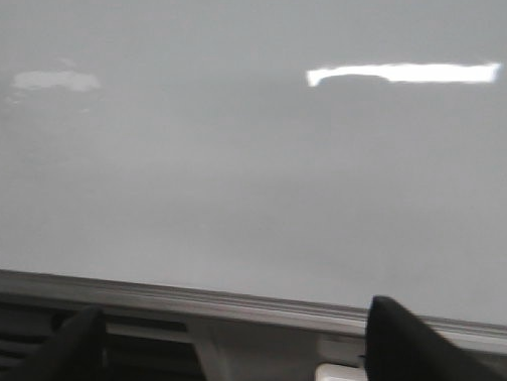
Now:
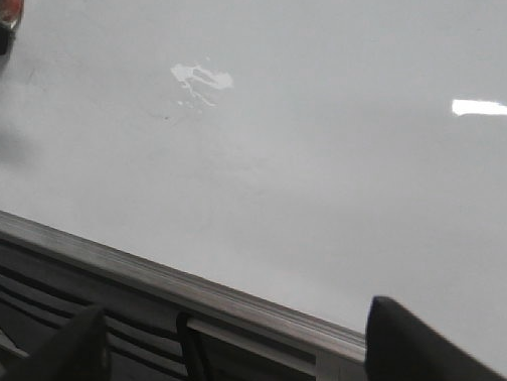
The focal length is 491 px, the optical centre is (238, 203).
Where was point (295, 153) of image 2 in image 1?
[111, 134]
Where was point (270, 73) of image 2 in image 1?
[69, 59]
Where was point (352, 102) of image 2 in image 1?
[151, 76]
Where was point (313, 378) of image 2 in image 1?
[190, 345]
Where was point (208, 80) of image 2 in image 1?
[11, 75]
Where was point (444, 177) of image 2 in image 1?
[243, 133]
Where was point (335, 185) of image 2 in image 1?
[154, 158]
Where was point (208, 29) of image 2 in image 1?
out of view
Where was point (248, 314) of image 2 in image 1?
[103, 299]
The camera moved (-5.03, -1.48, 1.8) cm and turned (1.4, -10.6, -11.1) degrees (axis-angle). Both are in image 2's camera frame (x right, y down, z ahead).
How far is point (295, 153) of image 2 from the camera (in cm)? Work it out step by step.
In image 1: (111, 134)
Lens distortion: small
With the camera's turn undone = (111, 134) rotated by (-1.4, 10.6, 11.1) degrees = (218, 134)
Shift in x = 218 − 295 = -77 px
Pixels from centre = 218 − 238 = -20 px
Depth = (focal length × move right − pixels from centre × move ahead) ÷ shift = (491 × (-5.03) − (-20) × 1.8) ÷ (-77) = (-2469.73 − (-36)) ÷ (-77) = -2433.73 ÷ (-77) = 31.6 cm
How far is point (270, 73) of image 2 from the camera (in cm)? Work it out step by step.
In image 1: (69, 59)
Lens distortion: small
With the camera's turn undone = (69, 59) rotated by (-1.4, 10.6, 11.1) degrees = (194, 57)
Shift in x = 194 − 270 = -76 px
Pixels from centre = 194 − 238 = -44 px
Depth = (focal length × move right − pixels from centre × move ahead) ÷ shift = (491 × (-5.03) − (-44) × 1.8) ÷ (-76) = (-2469.73 − (-79.2)) ÷ (-76) = -2390.53 ÷ (-76) = 31.5 cm
